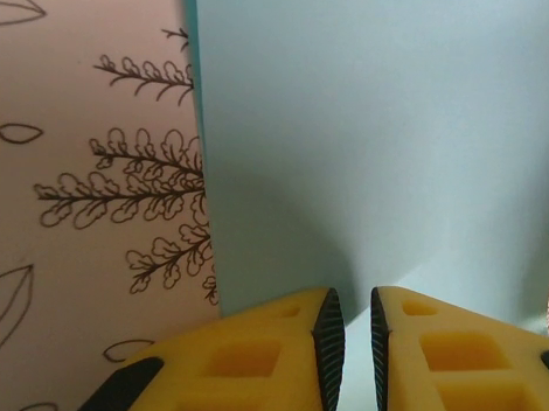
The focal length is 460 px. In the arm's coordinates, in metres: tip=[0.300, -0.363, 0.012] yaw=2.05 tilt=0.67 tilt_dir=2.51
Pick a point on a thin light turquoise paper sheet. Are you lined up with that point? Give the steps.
Thin light turquoise paper sheet: at (390, 4)
Going straight down, the gripper lands at: (345, 302)
Error right in the image ~ 0.010 m
Error up in the image ~ 0.061 m
Image right, in the arm's axes = (cos(yaw), sin(yaw)) = (cos(2.05), sin(2.05)) = (-0.461, 0.887)
Image up, in the arm's axes = (-sin(yaw), cos(yaw)) = (-0.887, -0.461)
Move = error right * image right + error up * image up = 0.010 * (-0.461, 0.887) + 0.061 * (-0.887, -0.461) = (-0.059, -0.019) m
Target = tip + move = (0.300, -0.363) + (-0.059, -0.019) = (0.241, -0.382) m
Distance to move = sqrt((-0.059)**2 + (-0.019)**2) = 0.062 m
Lined up (within 0.02 m)? 0.062 >= 0.02, so no
